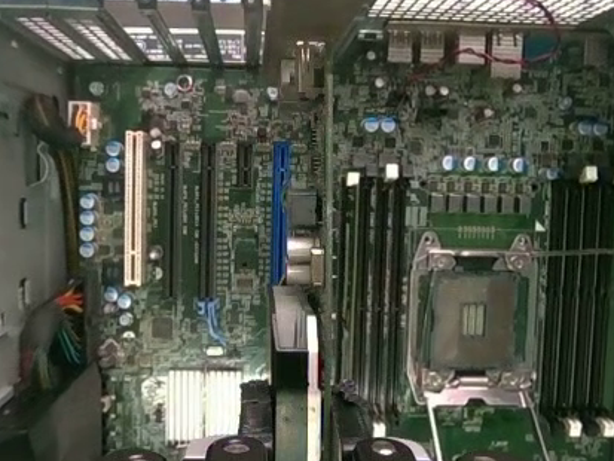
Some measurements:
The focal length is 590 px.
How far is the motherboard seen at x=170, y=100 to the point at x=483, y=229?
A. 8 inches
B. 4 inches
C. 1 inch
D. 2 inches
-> A.
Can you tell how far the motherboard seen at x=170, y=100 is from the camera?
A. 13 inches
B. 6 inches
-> A.
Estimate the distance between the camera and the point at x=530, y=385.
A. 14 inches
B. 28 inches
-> A.
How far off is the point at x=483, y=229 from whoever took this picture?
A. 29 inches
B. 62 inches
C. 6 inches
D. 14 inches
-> D.
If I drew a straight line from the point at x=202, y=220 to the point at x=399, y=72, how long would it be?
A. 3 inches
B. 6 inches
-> B.
